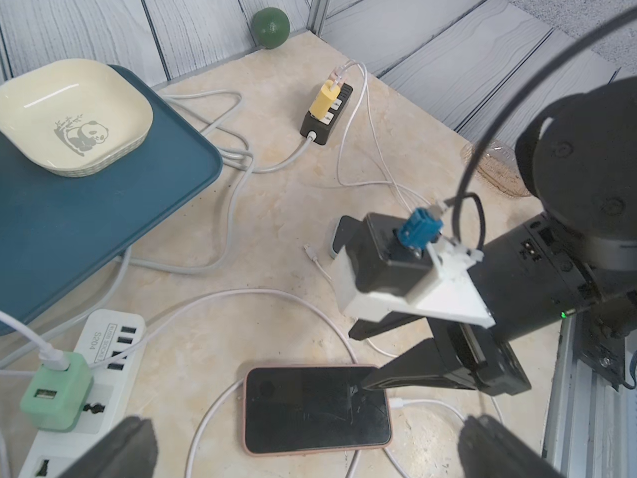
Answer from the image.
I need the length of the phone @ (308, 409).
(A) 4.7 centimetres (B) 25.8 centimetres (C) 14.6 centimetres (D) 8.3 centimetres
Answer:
C
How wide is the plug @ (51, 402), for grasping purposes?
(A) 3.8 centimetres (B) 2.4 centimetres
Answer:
A
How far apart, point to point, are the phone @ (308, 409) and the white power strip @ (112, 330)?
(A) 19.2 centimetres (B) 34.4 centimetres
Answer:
A
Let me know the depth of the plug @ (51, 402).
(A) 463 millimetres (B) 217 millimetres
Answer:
B
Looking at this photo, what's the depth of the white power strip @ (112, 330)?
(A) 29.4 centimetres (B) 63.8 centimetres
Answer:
A
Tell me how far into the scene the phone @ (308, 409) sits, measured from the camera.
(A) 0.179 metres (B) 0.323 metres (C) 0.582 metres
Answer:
B
